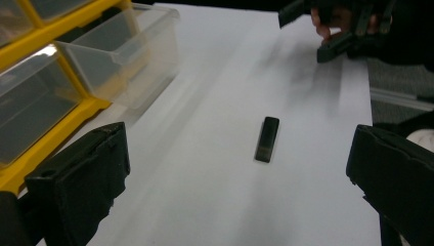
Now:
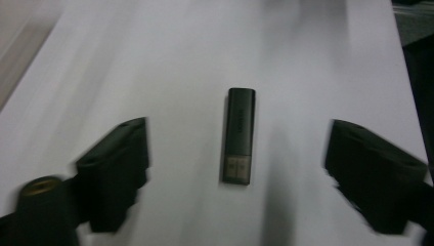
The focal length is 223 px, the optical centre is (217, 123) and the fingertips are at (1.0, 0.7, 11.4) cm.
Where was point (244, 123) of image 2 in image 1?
[271, 133]
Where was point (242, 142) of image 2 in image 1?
[269, 141]
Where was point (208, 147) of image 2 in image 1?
[249, 143]
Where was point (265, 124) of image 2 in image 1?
[283, 137]
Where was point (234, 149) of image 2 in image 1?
[264, 143]
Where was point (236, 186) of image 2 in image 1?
[263, 162]
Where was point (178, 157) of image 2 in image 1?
[233, 145]
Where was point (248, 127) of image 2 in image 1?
[273, 136]
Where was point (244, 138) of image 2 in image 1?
[270, 140]
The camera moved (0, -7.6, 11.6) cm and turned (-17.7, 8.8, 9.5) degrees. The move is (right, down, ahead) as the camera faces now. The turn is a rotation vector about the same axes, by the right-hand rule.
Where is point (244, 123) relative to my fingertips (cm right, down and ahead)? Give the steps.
Same point in image 1: (271, 133)
Lens distortion: small
Without the rotation = (271, 133) rotated by (17.7, -8.8, -9.5) degrees = (232, 57)
Disparity in y = 57 - 123 = -66 px
Pixels from centre = 57 - 123 = -66 px
Depth = (focal length * move down - pixels from centre * move ahead) / disparity = (223 * (-7.6) - (-66) * 11.6) / (-66) = (-1694.8 - (-765.6)) / (-66) = -929.2 / (-66) = 14.1 cm
Right of the camera = (x - centre x) * depth / focal length = (244 - 217) * 14.1 / 223 = 1.7 cm
Down from the camera = (y - centre y) * depth / focal length = (123 - 123) * 14.1 / 223 = 0.0 cm
Offset = (right, down, depth) - fingertips = (1.7, 0.0, 14.1) - (1.0, 0.7, 11.4) = (0.7, -0.7, 2.7) cm
Between the fingers? no
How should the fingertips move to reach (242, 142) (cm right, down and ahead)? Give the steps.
Same point in image 1: (269, 141)
Lens distortion: small
Without the rotation = (269, 141) rotated by (17.7, -8.8, -9.5) degrees = (231, 66)
Disparity in y = 66 - 142 = -76 px
Pixels from centre = 66 - 123 = -57 px
Depth = (focal length * move down - pixels from centre * move ahead) / disparity = (223 * (-7.6) - (-57) * 11.6) / (-76) = (-1694.8 - (-661.2)) / (-76) = -1033.6 / (-76) = 13.6 cm
Right of the camera = (x - centre x) * depth / focal length = (242 - 217) * 13.6 / 223 = 1.5 cm
Down from the camera = (y - centre y) * depth / focal length = (142 - 123) * 13.6 / 223 = 1.2 cm
Offset = (right, down, depth) - fingertips = (1.5, 1.2, 13.6) - (1.0, 0.7, 11.4) = (0.5, 0.5, 2.2) cm
Between the fingers? no
